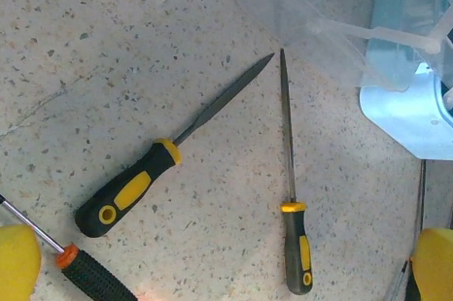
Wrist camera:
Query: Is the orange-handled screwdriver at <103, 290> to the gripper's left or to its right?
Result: Left.
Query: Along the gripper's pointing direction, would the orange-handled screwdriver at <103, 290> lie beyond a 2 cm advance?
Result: Yes.
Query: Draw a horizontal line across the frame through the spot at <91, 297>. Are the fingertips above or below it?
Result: Above.
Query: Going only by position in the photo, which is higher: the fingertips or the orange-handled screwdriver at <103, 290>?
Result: The fingertips.
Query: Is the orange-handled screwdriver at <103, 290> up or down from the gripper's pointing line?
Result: Down.
